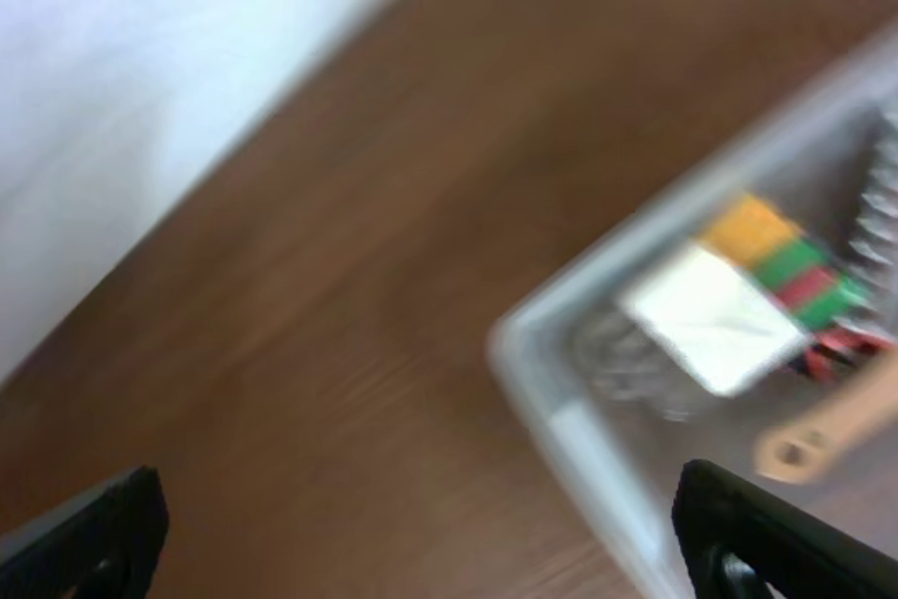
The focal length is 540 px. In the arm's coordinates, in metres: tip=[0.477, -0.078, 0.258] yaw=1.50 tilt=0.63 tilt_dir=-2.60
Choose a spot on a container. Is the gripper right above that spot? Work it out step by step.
Container: at (863, 506)
Spot straight below the gripper: (584, 373)
Gap right in the picture ≈ 0.144 m
Gap up in the picture ≈ -0.066 m
Picture right, in the arm's axes = (cos(yaw), sin(yaw)) = (cos(1.50), sin(1.50)) = (0.071, 0.997)
Picture up, in the arm's axes = (-sin(yaw), cos(yaw)) = (-0.997, 0.071)
Move = gap right · picture right + gap up · picture up = 0.144 · (0.071, 0.997) + (-0.066) · (-0.997, 0.071) = (0.076, 0.139) m
Target = tip + move = (0.477, -0.078) + (0.076, 0.139) = (0.553, 0.061) m
Length of the move = √(0.076² + 0.139²) = 0.158 m
Lined up (within 0.02 m)? 0.158 ≥ 0.02, so no
